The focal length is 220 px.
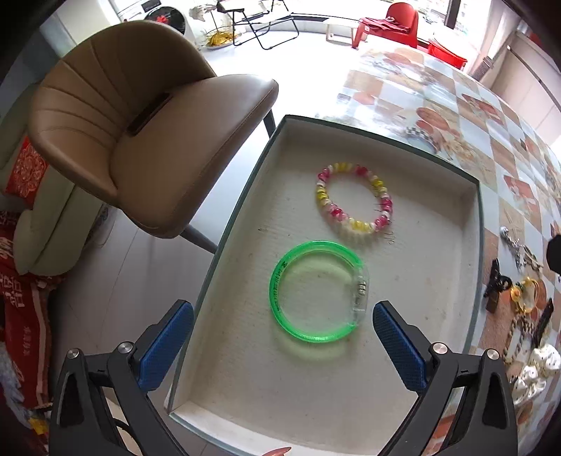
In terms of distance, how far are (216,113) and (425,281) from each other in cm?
50.4

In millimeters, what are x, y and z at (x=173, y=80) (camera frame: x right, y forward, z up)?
(-339, 470, 492)

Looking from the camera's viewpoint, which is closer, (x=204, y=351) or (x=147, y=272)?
(x=204, y=351)

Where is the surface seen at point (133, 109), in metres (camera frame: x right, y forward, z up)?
(-0.480, 0.473, 0.417)

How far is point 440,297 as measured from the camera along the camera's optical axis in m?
0.150

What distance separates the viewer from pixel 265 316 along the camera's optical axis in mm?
164

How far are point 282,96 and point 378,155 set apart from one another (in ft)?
3.674

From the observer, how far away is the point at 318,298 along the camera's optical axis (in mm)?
163

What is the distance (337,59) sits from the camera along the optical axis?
1120mm

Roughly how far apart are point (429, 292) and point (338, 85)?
0.918 feet

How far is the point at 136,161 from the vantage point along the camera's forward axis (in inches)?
16.34

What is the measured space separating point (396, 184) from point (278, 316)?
16.0 centimetres

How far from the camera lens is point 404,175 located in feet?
0.601

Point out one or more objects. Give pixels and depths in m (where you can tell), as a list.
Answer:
- brown chair (140, 140): 0.436 m
- bench (343, 23)
- shallow box (476, 225)

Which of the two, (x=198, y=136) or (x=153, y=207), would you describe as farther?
(x=198, y=136)

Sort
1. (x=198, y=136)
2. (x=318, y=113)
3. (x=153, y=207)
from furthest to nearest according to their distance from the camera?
(x=198, y=136) > (x=153, y=207) > (x=318, y=113)

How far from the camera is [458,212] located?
0.170m

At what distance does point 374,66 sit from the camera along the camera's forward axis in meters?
0.253
